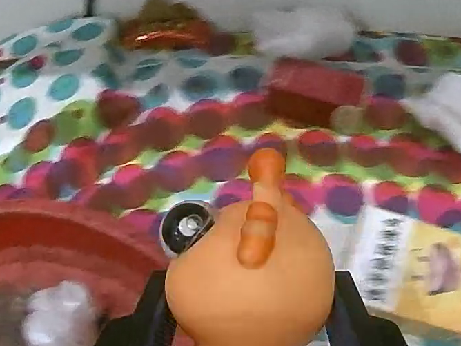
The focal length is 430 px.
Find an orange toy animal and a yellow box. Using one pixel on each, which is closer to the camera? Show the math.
Orange toy animal: pixel (251, 292), depth: about 9.3 cm
Yellow box: pixel (435, 280), depth: about 18.6 cm
Depths: 9.3 < 18.6
Closer: orange toy animal
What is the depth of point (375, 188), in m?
0.247
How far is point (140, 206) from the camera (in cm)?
25.0
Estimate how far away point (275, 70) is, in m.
0.262
